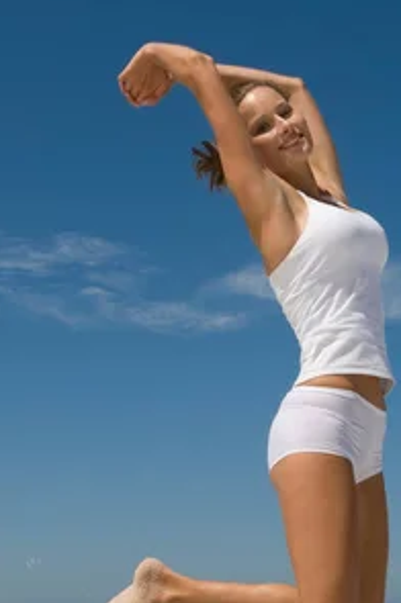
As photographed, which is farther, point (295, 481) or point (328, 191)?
point (328, 191)

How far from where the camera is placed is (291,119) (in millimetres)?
4001

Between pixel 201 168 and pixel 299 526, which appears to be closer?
pixel 299 526

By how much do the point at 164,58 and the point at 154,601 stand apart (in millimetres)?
1465

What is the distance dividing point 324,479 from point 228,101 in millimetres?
1036

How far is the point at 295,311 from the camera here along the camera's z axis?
3.77m

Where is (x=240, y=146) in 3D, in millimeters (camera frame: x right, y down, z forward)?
(104, -402, 3692)

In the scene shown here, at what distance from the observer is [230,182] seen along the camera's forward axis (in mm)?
3717

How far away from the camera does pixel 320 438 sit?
3.48 m

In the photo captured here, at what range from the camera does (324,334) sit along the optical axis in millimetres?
3687

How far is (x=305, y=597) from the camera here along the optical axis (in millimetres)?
3389

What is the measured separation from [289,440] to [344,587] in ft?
1.27

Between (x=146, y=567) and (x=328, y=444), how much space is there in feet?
2.21

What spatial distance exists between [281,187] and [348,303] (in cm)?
36

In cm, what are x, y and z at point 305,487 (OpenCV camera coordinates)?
(26, 45, 344)

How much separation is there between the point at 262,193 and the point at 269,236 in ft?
0.38

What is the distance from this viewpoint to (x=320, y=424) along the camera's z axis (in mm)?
3505

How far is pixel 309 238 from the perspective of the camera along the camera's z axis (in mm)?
3717

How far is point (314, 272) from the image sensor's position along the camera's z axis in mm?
3725

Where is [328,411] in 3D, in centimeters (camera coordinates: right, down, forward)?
(32, 28, 353)
